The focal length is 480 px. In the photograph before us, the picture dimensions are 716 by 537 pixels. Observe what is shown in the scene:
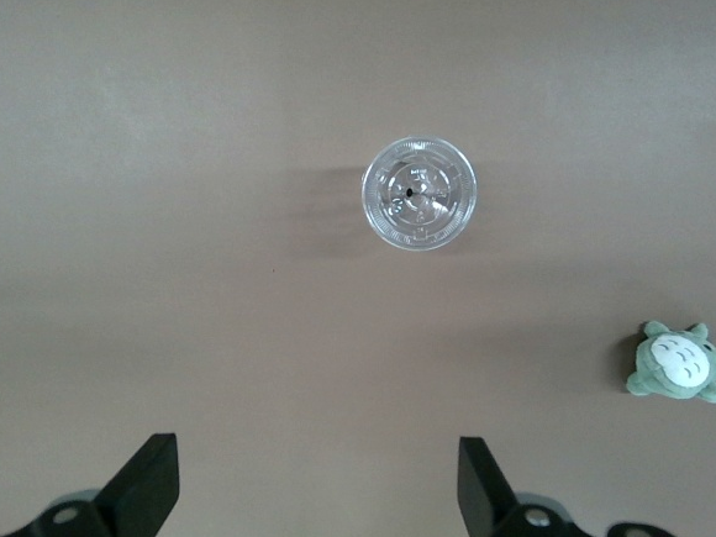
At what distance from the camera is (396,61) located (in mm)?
523

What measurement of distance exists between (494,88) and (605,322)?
12.30 inches

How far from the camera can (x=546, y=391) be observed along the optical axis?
0.603m

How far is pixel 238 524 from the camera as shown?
2.089 ft

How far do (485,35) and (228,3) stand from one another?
0.278 m

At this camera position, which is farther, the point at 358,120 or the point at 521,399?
the point at 521,399

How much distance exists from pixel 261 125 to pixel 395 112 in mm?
151

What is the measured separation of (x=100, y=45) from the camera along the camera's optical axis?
1.692ft

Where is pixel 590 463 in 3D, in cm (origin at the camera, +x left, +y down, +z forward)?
(-30.7, 25.8, 62.4)

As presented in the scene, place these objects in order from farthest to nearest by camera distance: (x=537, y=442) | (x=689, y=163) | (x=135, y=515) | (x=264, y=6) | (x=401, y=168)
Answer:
1. (x=537, y=442)
2. (x=689, y=163)
3. (x=264, y=6)
4. (x=401, y=168)
5. (x=135, y=515)

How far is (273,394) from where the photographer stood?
59.9cm

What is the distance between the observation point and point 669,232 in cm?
56.4

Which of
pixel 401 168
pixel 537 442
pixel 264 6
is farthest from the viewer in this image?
pixel 537 442

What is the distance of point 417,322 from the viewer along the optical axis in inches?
22.95

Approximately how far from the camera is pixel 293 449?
615 mm

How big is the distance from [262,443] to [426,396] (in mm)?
220

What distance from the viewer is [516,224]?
0.560m

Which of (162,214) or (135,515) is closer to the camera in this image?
(135,515)

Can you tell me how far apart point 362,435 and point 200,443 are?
8.26 inches

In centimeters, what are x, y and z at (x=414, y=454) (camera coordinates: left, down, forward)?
(-7.3, 24.3, 61.9)

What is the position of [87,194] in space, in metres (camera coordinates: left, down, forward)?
(0.313, -0.086, 0.547)

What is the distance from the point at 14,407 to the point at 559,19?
79.9cm

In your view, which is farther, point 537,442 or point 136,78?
point 537,442
